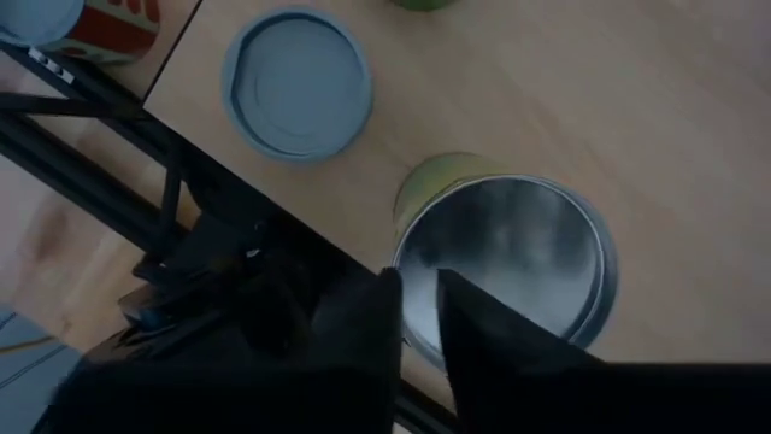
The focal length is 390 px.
Which direction, right or left from the camera's perspective, does the pale-blue-topped can @ (x=296, y=83) travel if someone pushes it directly toward the red-sided can @ (x=83, y=24)? -> Left.
Which border of the image, right or left, is nearer to the red-sided can @ (x=83, y=24)? -> Left.
